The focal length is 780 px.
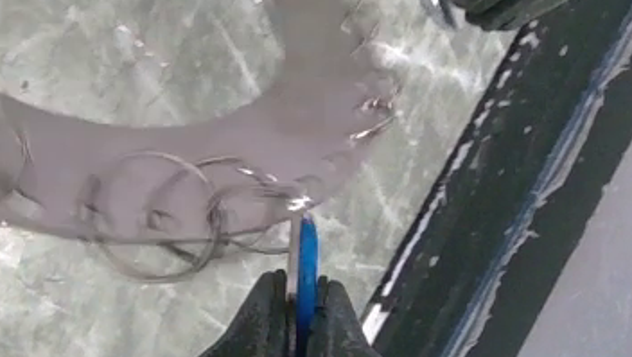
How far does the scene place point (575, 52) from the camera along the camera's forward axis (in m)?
0.38

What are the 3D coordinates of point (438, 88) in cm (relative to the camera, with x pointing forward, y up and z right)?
(32.8, 3.8, 5.2)

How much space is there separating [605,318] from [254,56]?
0.30 meters

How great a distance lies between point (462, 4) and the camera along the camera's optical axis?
120mm

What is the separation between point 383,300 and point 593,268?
15.8cm

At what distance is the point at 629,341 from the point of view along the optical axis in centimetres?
49.2

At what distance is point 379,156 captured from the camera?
31.9 centimetres

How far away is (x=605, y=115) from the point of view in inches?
15.74

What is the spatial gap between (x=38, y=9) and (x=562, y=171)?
265 mm

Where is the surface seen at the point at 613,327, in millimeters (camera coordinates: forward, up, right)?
(475, -93, 186)

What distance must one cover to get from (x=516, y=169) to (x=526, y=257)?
5.0cm

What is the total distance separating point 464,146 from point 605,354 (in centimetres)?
21.5

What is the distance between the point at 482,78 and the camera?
0.34m

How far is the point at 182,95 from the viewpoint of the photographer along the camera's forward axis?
0.26m

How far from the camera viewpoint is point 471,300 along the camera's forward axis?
1.248 feet

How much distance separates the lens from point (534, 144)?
14.82 inches

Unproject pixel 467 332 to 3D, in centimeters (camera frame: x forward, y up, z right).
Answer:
(38.3, -7.7, 7.6)
